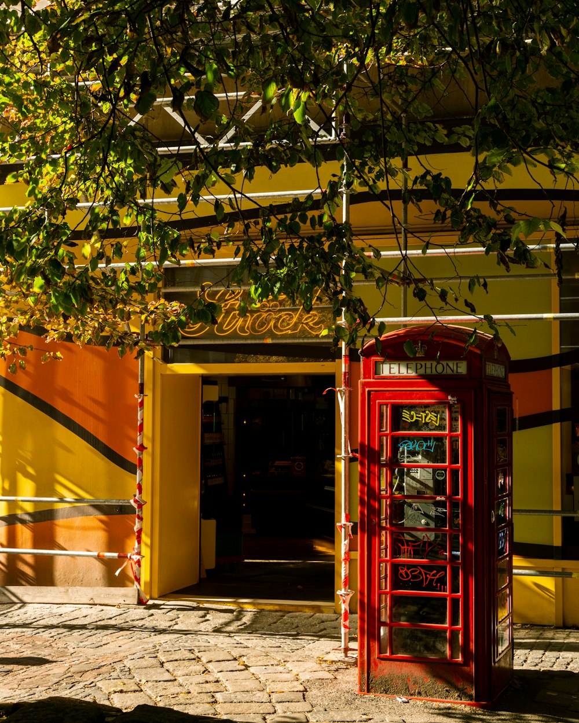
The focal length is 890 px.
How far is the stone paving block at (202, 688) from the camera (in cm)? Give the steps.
Opposite edges: (187, 688), (223, 687)
Real span ≈ 26.0 cm
Apparent span = √((223 - 187)² + (688 - 687)²) = 36 px
Depth = focal length × real span / apparent span = 890 × 26.0 / 36 = 642.8 cm
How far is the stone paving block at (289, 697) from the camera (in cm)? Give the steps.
Opposite edges: (271, 697), (303, 696)
Real span ≈ 23.2 cm
Apparent span = √((303 - 271)² + (697 - 696)²) = 32 px
Depth = focal length × real span / apparent span = 890 × 23.2 / 32 = 645.2 cm
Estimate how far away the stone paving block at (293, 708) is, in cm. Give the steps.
Opposite edges: (275, 708), (311, 706)
Real span ≈ 24.9 cm
Apparent span = √((311 - 275)² + (708 - 706)²) = 36 px
Depth = focal length × real span / apparent span = 890 × 24.9 / 36 = 615.6 cm
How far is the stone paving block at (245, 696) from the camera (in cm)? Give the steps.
Opposite edges: (215, 697), (269, 696)
Real span ≈ 37.9 cm
Apparent span = √((269 - 215)² + (697 - 696)²) = 54 px
Depth = focal length × real span / apparent span = 890 × 37.9 / 54 = 624.6 cm
